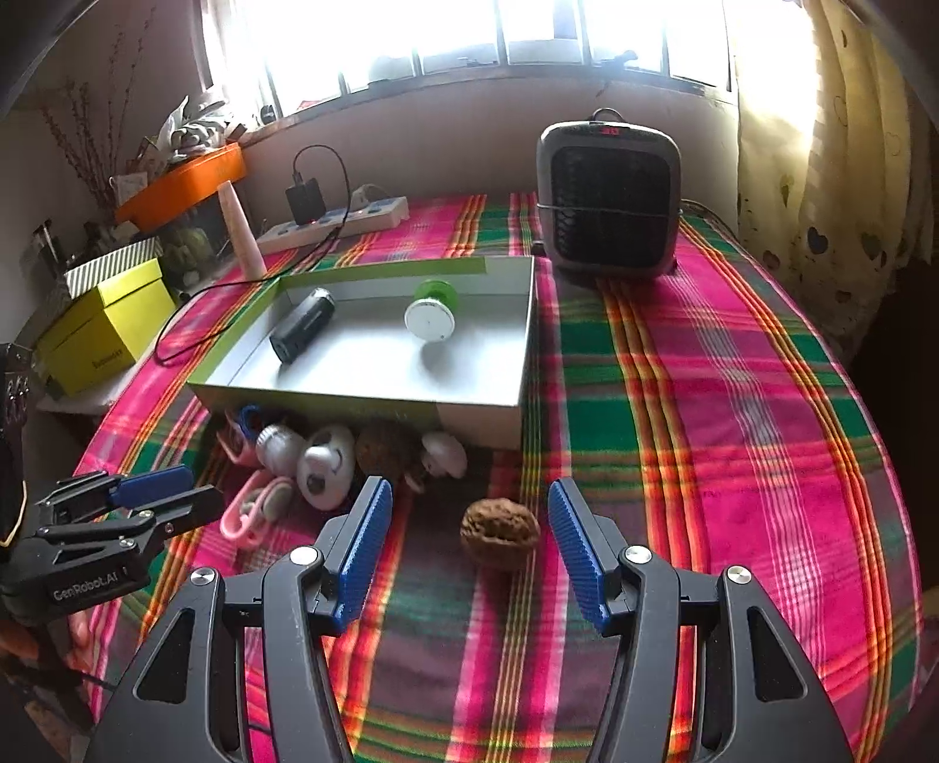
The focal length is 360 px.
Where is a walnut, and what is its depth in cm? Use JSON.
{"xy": [500, 531], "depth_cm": 12.9}
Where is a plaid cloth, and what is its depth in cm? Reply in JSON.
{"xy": [699, 414], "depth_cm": 17.6}
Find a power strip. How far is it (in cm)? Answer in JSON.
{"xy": [386, 213], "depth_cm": 42.6}
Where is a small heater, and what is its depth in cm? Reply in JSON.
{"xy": [608, 178], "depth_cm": 21.9}
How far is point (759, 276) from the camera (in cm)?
27.5
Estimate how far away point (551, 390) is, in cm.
20.6
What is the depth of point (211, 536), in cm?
16.2
